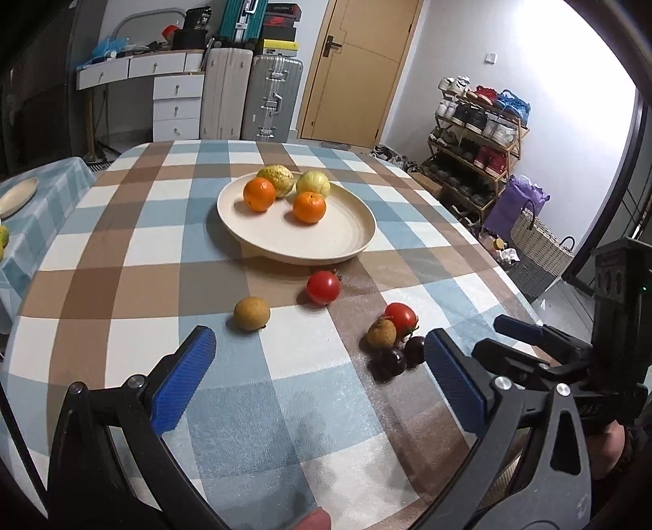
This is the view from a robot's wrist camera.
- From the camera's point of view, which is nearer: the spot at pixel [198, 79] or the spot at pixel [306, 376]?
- the spot at pixel [306, 376]
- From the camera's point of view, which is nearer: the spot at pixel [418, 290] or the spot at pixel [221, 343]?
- the spot at pixel [221, 343]
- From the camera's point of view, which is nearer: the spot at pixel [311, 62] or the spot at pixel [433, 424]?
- the spot at pixel [433, 424]
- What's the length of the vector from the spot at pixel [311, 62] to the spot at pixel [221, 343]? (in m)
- 2.345 m
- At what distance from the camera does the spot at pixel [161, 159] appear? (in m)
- 0.387 m
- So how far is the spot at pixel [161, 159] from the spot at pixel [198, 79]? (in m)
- 1.314 m
